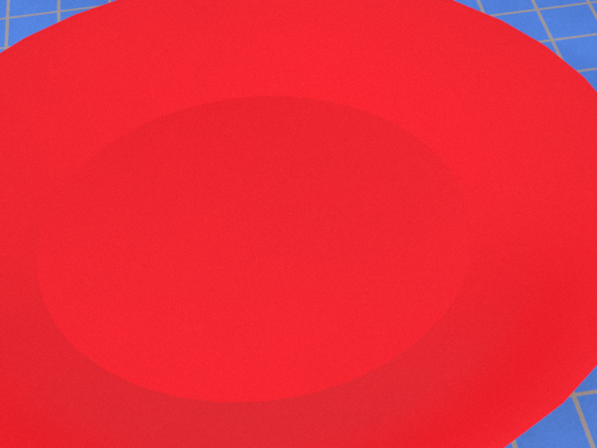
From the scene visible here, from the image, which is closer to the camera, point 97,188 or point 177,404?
point 177,404

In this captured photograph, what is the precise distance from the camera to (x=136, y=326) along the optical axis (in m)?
0.358

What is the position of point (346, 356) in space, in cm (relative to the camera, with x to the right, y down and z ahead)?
(1.3, 3.6, 34.5)

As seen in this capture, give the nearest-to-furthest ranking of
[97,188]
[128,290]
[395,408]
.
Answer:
1. [395,408]
2. [128,290]
3. [97,188]

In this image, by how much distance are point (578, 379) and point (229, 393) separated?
9.0cm

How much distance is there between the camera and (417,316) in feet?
1.163

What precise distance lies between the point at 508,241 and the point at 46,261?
0.135 metres

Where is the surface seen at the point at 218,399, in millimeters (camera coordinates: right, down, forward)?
(-21, 46, 337)

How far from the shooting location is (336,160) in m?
0.404

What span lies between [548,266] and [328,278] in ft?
0.202

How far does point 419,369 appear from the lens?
1.104 feet

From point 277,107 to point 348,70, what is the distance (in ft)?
0.091

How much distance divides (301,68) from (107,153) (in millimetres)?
72

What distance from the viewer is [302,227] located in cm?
38.3

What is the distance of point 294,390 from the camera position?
0.338 metres

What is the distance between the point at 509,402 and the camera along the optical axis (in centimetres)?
31.4

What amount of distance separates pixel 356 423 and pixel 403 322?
42 mm

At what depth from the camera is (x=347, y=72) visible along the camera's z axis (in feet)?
1.411

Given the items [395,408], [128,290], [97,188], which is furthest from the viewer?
[97,188]

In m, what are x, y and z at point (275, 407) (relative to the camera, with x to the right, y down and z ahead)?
(-0.006, 0.048, 0.333)

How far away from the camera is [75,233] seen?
387 millimetres

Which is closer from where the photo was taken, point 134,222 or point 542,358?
point 542,358
